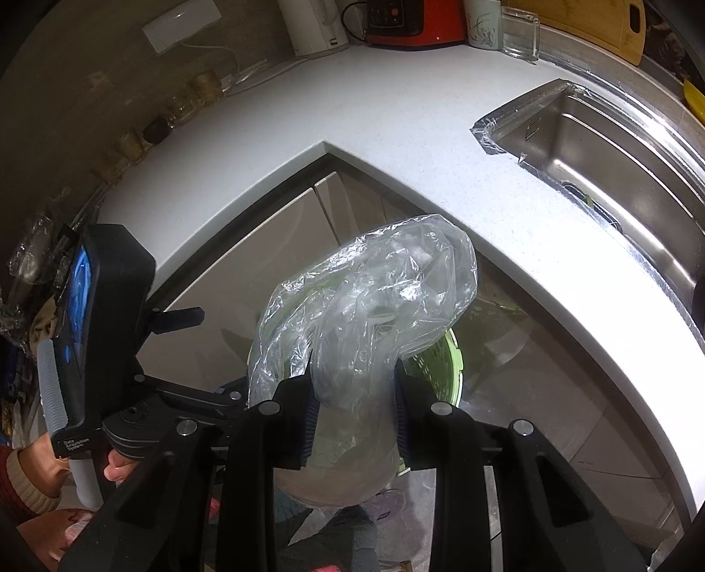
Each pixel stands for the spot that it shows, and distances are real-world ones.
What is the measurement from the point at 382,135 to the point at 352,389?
0.246 meters

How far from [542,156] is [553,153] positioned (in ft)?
0.196

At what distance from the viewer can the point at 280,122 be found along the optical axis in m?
0.324

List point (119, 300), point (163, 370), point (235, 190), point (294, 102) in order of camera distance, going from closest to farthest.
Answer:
point (119, 300) < point (235, 190) < point (163, 370) < point (294, 102)

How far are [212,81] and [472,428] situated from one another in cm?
79.9

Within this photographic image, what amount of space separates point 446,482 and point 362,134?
29.4 centimetres

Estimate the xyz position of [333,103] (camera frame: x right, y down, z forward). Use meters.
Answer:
(-0.026, -0.252, 0.318)

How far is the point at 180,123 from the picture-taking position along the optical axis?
0.509 meters

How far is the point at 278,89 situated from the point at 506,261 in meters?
0.514

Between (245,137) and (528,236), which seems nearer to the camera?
(528,236)

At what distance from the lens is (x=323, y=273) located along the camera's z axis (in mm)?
131

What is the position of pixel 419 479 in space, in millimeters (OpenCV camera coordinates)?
(233, 675, 762)

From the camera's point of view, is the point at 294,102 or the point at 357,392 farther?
the point at 294,102

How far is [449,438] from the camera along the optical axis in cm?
6.3

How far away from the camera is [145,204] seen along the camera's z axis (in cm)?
33.3

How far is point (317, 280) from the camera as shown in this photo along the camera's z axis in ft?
0.425

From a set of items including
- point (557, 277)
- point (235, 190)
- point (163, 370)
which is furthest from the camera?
point (163, 370)

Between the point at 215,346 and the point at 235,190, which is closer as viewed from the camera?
the point at 235,190

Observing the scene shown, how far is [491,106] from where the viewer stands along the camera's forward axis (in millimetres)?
249

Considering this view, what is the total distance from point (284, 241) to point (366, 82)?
0.925 feet

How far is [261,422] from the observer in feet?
0.230

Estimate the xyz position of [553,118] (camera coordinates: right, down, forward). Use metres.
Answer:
(0.359, -0.302, 0.322)

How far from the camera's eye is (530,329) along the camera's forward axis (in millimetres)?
200
